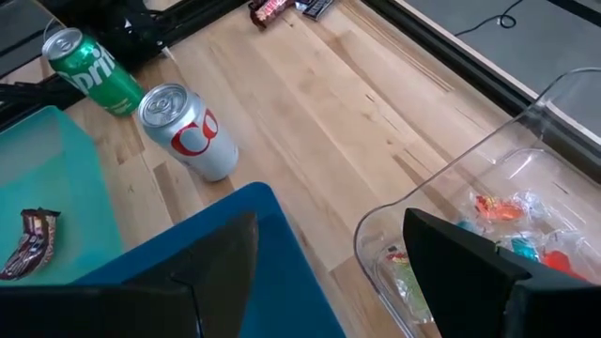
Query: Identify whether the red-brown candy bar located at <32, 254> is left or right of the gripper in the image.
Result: left
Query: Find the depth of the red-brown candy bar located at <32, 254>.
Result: 374 mm
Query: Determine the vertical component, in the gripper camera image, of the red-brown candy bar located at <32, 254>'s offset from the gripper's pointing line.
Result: down by 175 mm
